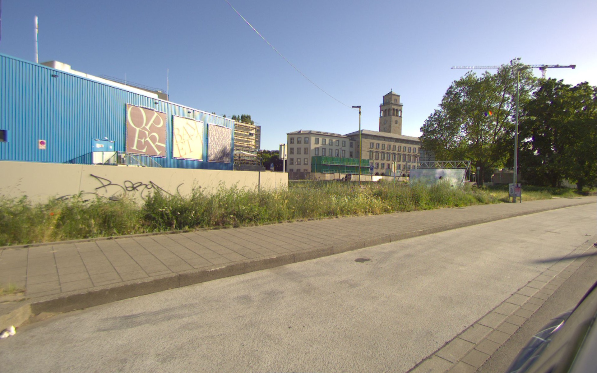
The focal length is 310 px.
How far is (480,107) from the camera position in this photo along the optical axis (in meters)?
54.9

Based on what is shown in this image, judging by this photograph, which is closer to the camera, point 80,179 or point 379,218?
point 80,179

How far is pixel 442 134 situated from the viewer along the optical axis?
62184mm

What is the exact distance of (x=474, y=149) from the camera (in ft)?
183

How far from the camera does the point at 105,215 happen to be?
6.48 metres

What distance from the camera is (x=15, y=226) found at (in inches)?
209

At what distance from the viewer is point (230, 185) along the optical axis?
392 inches

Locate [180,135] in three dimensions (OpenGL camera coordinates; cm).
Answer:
(-1234, 496, -3339)

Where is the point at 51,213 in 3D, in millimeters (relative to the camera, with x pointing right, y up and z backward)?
(-4466, -543, -5668)

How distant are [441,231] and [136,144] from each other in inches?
1100

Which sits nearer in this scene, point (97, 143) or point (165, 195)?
point (165, 195)

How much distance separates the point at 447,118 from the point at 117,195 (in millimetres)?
61562

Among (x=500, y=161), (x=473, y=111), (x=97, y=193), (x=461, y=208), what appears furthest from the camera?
(x=500, y=161)

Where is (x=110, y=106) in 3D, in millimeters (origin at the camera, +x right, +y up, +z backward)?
(-15771, 6279, -26457)

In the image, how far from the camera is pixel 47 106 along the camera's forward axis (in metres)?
22.3

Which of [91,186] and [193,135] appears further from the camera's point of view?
[193,135]

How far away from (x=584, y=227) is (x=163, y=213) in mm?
13626

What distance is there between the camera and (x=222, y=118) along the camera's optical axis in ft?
130

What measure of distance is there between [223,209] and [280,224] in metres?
1.53

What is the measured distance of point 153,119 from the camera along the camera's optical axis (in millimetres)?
30197

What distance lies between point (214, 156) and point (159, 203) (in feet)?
106

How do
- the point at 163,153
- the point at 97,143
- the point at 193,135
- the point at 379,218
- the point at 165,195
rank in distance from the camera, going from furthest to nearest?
the point at 193,135 > the point at 163,153 > the point at 97,143 > the point at 379,218 > the point at 165,195

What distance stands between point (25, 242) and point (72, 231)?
761 mm
